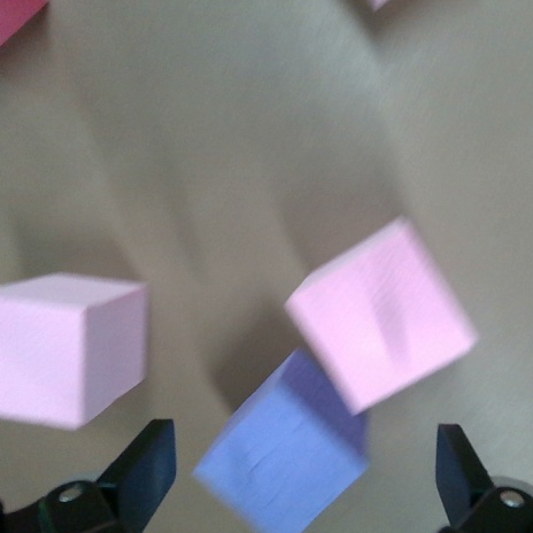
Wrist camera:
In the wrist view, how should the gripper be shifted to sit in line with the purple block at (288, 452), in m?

0.011 m left, 0.022 m down.

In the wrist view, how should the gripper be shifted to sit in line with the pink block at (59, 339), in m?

0.120 m left, 0.029 m up.

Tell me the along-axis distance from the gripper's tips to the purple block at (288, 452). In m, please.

About 0.040 m.

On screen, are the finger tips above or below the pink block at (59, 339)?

Below.

